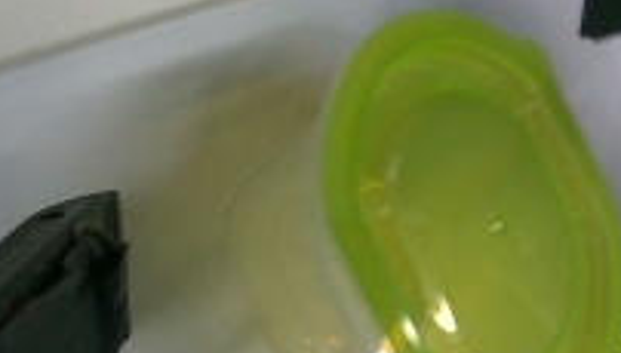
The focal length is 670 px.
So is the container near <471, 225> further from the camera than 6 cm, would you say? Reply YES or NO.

YES

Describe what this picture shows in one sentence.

A blurry close-up shows a clear container with a translucent green lid on a pale surface, with dark gripper fingers at the edges.

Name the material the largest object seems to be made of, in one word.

Plastic

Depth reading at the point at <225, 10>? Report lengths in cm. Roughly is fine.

20 cm

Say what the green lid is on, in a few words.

A clear container

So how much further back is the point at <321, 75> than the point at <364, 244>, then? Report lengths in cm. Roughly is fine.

10 cm

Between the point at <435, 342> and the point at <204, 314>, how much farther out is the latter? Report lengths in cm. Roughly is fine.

4 cm

